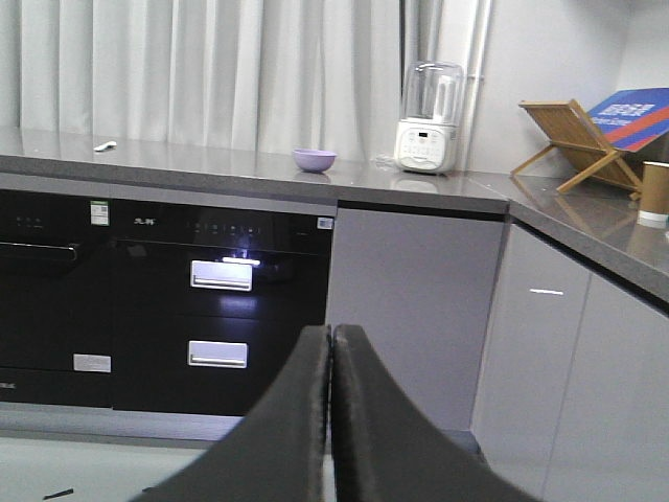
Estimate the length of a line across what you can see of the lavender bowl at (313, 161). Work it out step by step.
Actual size ≈ 11.4 cm
Endpoints: (294, 159), (333, 163)
Size in the image = √((333 − 294)² + (163 − 159)²) = 39 px
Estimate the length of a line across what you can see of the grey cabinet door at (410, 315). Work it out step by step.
Actual size ≈ 46.2 cm
Endpoints: (329, 304), (486, 327)
Size in the image = √((486 − 329)² + (327 − 304)²) = 159 px
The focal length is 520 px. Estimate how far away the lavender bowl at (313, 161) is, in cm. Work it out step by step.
Distance = focal length × actual size / size in the image = 520 × 11.4 / 39 = 152.0 cm
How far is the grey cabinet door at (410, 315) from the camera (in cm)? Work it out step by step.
Distance = focal length × actual size / size in the image = 520 × 46.2 / 159 = 151.1 cm
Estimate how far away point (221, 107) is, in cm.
193.0
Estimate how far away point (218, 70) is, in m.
1.893
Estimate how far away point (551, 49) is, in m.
1.881
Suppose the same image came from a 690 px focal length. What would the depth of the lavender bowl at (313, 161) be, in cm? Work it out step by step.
Distance = focal length × actual size / size in the image = 690 × 11.4 / 39 = 201.7 cm
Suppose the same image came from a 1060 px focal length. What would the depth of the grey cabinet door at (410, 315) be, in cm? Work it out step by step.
Distance = focal length × actual size / size in the image = 1060 × 46.2 / 159 = 308.0 cm
